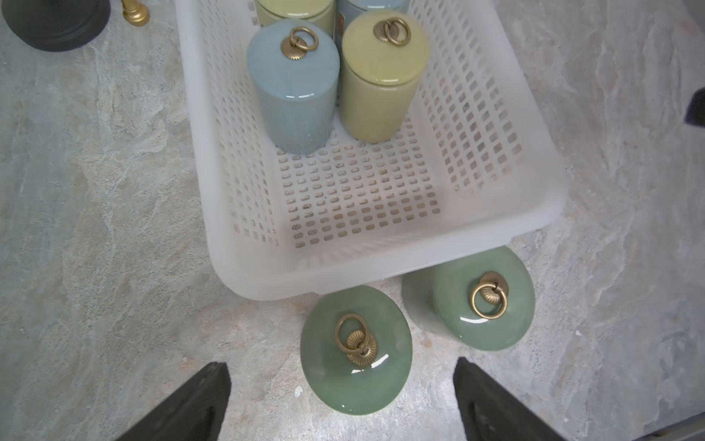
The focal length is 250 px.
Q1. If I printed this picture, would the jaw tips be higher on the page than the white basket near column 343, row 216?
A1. no

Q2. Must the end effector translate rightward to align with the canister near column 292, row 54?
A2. no

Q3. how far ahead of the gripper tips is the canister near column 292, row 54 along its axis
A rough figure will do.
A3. 0.18 m

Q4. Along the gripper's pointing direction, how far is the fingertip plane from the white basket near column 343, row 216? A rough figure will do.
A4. 0.19 m

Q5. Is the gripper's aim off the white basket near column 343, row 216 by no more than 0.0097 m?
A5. no

